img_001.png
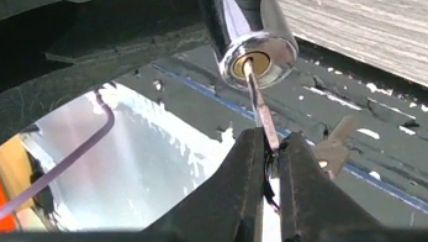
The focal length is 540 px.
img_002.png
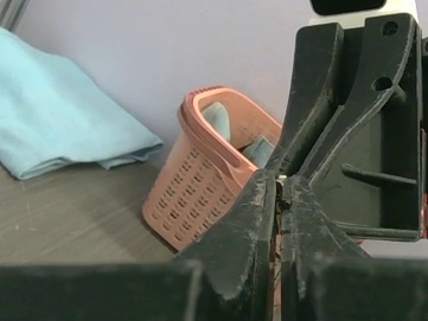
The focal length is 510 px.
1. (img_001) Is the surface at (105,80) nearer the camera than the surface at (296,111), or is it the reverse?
The surface at (105,80).
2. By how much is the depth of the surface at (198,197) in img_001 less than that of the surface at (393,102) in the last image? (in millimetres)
113 mm.
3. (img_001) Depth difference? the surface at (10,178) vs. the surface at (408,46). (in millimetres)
~666 mm.
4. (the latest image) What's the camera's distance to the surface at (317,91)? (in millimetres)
~215 mm.
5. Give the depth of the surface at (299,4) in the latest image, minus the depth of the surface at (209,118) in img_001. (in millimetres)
342 mm.
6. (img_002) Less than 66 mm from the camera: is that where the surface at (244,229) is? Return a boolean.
False
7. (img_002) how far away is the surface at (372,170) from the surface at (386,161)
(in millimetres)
~14 mm.
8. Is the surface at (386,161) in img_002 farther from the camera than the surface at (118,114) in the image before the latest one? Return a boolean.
False
